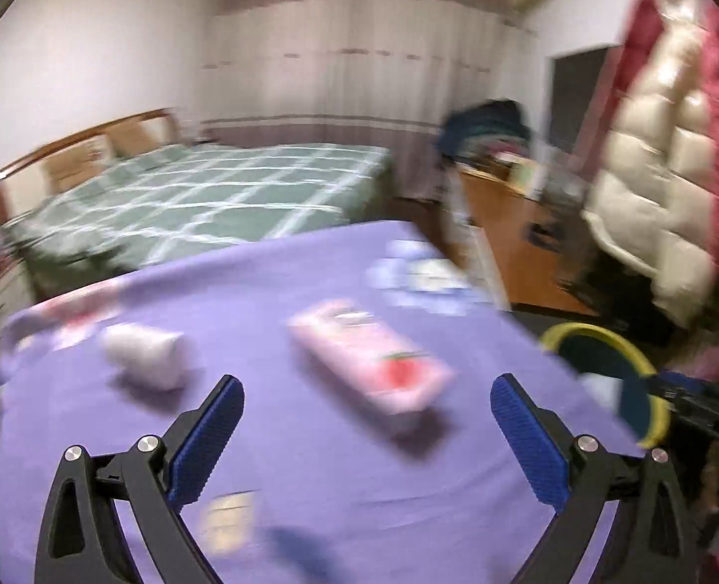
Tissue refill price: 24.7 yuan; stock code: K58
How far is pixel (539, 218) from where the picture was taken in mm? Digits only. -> 1164
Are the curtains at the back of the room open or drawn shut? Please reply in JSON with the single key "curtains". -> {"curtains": "drawn shut"}
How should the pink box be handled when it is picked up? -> Grip its long sides gently
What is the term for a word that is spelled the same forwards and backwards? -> A palindrome
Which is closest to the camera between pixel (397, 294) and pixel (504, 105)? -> pixel (397, 294)
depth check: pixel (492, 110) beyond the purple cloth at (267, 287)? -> Yes.
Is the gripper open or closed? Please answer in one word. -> Open
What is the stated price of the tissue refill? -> The stated price of the tissue refill is 24.7 yuan.
